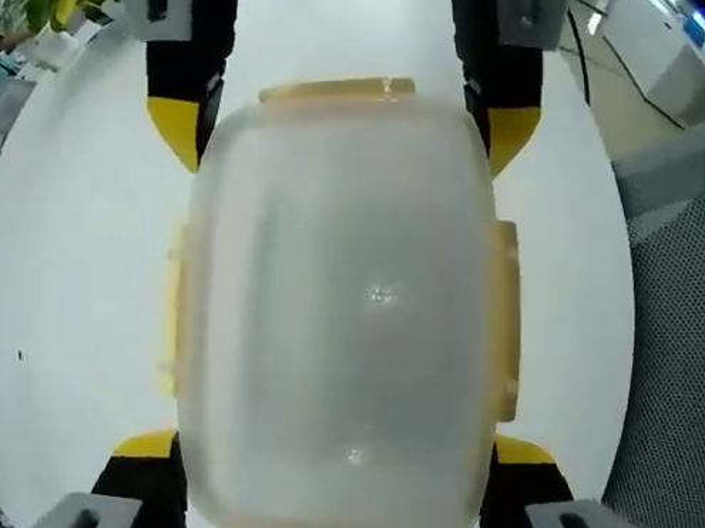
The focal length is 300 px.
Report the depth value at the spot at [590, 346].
142 mm, roughly.
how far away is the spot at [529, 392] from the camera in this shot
Close to 140 mm.
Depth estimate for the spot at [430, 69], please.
It's roughly 195 mm from the lens.
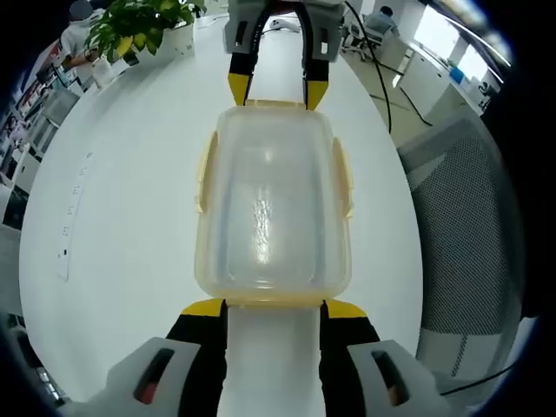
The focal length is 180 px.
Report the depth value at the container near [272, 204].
189 mm, roughly.
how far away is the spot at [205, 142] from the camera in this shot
Close to 232 mm.
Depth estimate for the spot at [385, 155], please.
It's roughly 246 mm from the lens.
